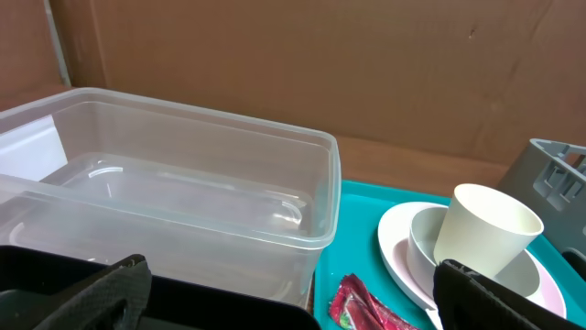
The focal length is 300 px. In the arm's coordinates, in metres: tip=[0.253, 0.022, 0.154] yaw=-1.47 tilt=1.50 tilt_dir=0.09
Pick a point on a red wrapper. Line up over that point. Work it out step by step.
Red wrapper: at (366, 307)
Where the gripper would land: below the image
Offset right in the image: about 0.094 m
Offset up in the image: about 0.103 m
Image right, in the arm's axes = (cos(yaw), sin(yaw)) = (cos(-1.47), sin(-1.47)) = (0.101, -0.995)
Image up, in the arm's axes = (-sin(yaw), cos(yaw)) = (0.995, 0.101)
Move = offset right * image right + offset up * image up = 0.094 * (0.101, -0.995) + 0.103 * (0.995, 0.101) = (0.112, -0.083) m
Goal = tip + move = (0.253, 0.022) + (0.112, -0.083) = (0.365, -0.061) m
Length of the move = sqrt(0.112^2 + (-0.083)^2) = 0.139 m
Lined up before moving (within 0.02 m)? 0.139 >= 0.02, so no
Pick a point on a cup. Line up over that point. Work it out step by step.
Cup: at (485, 230)
Where the gripper would land: below the image
Offset right in the image: about 0.185 m
Offset up in the image: about 0.133 m
Image right, in the arm's axes = (cos(yaw), sin(yaw)) = (cos(-1.47), sin(-1.47)) = (0.101, -0.995)
Image up, in the arm's axes = (-sin(yaw), cos(yaw)) = (0.995, 0.101)
Move = offset right * image right + offset up * image up = 0.185 * (0.101, -0.995) + 0.133 * (0.995, 0.101) = (0.151, -0.171) m
Goal = tip + move = (0.253, 0.022) + (0.151, -0.171) = (0.404, -0.149) m
Length of the move = sqrt(0.151^2 + (-0.171)^2) = 0.228 m
Lined up before moving (within 0.02 m)? 0.228 >= 0.02, so no
